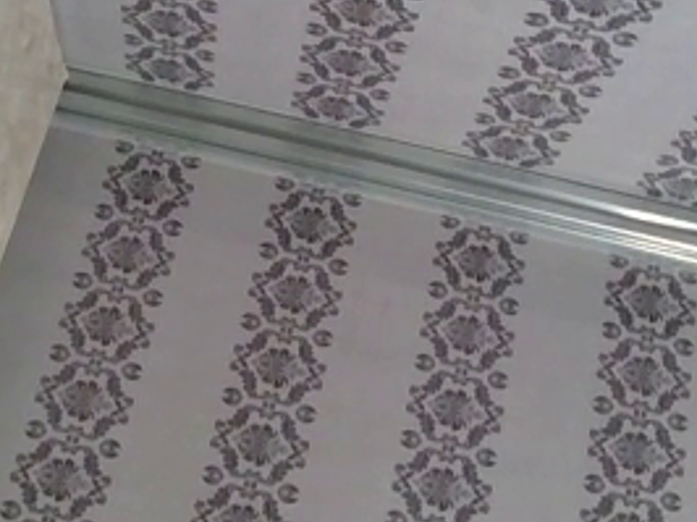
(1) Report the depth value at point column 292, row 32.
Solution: 0.721 metres
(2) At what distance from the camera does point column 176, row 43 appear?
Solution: 0.752 metres
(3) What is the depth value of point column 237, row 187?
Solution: 0.821 metres
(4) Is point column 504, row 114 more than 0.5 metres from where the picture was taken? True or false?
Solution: true
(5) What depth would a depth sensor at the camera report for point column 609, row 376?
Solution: 0.808 metres
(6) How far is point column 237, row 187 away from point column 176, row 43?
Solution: 0.128 metres
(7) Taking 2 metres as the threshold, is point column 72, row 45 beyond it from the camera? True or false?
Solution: false
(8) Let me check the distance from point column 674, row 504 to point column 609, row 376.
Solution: 0.102 metres
